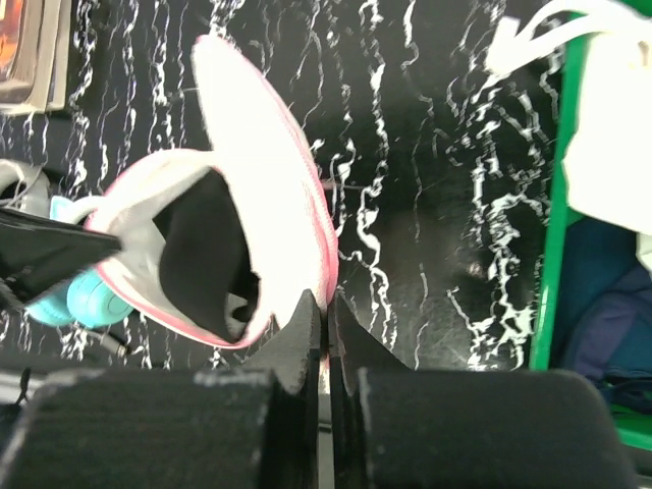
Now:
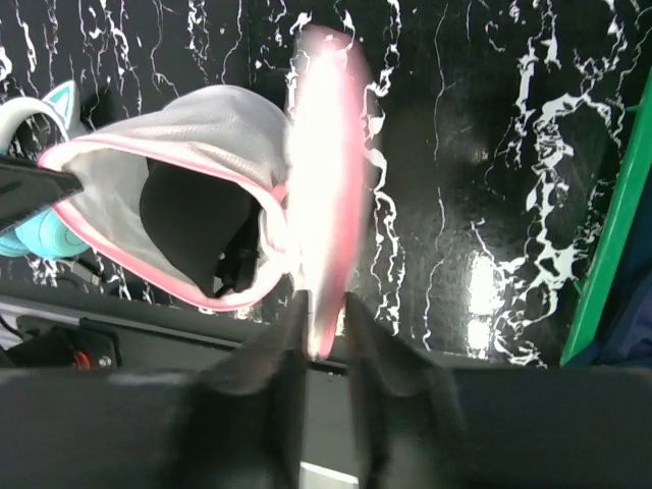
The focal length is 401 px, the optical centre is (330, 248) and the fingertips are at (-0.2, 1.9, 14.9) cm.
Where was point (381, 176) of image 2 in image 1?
[376, 255]
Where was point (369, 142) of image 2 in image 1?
[366, 229]
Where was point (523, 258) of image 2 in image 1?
[491, 318]
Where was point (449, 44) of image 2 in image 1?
[423, 161]
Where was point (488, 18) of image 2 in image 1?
[449, 144]
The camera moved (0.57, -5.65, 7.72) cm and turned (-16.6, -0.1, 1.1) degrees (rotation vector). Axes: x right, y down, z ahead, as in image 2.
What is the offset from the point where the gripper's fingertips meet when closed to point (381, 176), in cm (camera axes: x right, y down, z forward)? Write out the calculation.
Match in image 1: (376, 255)
Lens distortion: small
Without the rotation = (376, 255) rotated by (16.6, 0.1, -1.1) degrees = (377, 135)
Disparity in y = 135 − 176 = -41 px
Pixels from centre = 135 − 248 = -113 px
Depth = (focal length × move down − pixels from centre × move ahead) / disparity = (401 × (-5.65) − (-113) × 7.72) / (-41) = (-2265.65 − (-872.36)) / (-41) = -1393.29 / (-41) = 34.0 cm
Right of the camera = (x − centre x) × depth / focal length = (381 − 330) × 34.0 / 401 = 4.3 cm
Down from the camera = (y − centre y) × depth / focal length = (176 − 248) × 34.0 / 401 = -6.1 cm
Offset = (right, down, depth) − fingertips = (4.3, -6.1, 34.0) − (-0.2, 1.9, 14.9) = (4.5, -8.0, 19.1) cm
Would the fingertips close on that exact spot? no
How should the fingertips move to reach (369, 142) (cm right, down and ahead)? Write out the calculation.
Match in image 1: (366, 229)
Lens distortion: small
Without the rotation = (366, 229) rotated by (16.6, 0.1, -1.1) degrees = (367, 107)
Disparity in y = 107 − 142 = -35 px
Pixels from centre = 107 − 248 = -141 px
Depth = (focal length × move down − pixels from centre × move ahead) / disparity = (401 × (-5.65) − (-141) × 7.72) / (-35) = (-2265.65 − (-1088.52)) / (-35) = -1177.13 / (-35) = 33.6 cm
Right of the camera = (x − centre x) × depth / focal length = (369 − 330) × 33.6 / 401 = 3.3 cm
Down from the camera = (y − centre y) × depth / focal length = (142 − 248) × 33.6 / 401 = -8.9 cm
Offset = (right, down, depth) − fingertips = (3.3, -8.9, 33.6) − (-0.2, 1.9, 14.9) = (3.5, -10.8, 18.7) cm
Would the fingertips close on that exact spot? no
